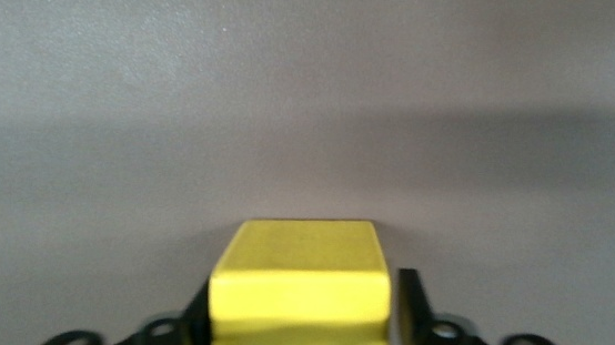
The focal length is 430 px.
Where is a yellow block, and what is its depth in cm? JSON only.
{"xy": [299, 287], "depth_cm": 12.0}
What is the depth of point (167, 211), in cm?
16.2
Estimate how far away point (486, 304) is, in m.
0.172
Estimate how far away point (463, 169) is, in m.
0.165
